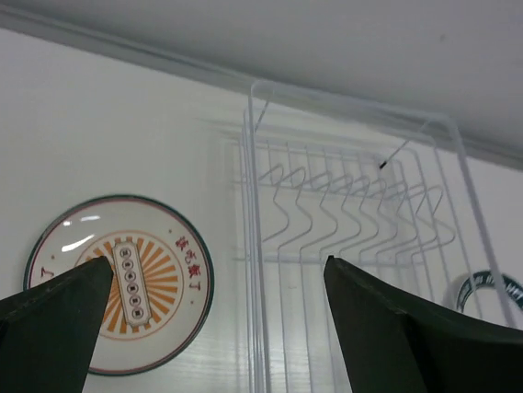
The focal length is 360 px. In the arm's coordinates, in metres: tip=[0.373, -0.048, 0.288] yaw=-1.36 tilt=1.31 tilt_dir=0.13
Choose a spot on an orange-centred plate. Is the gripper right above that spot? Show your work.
Orange-centred plate: at (121, 282)
Going straight down, the gripper lands at: (152, 341)
Offset right in the picture: about -0.040 m
Offset up in the picture: about 0.063 m
Picture right, in the arm's axes = (cos(yaw), sin(yaw)) = (cos(-1.36), sin(-1.36)) = (0.209, -0.978)
Picture up, in the arm's axes = (-sin(yaw), cos(yaw)) = (0.978, 0.209)
Move = offset right * picture right + offset up * picture up = -0.040 * (0.209, -0.978) + 0.063 * (0.978, 0.209) = (0.053, 0.052) m
Target = tip + move = (0.373, -0.048) + (0.053, 0.052) = (0.426, 0.004) m
Length of the move = sqrt(0.053^2 + 0.052^2) = 0.074 m
Lined up (within 0.02 m)? 0.074 >= 0.02, so no
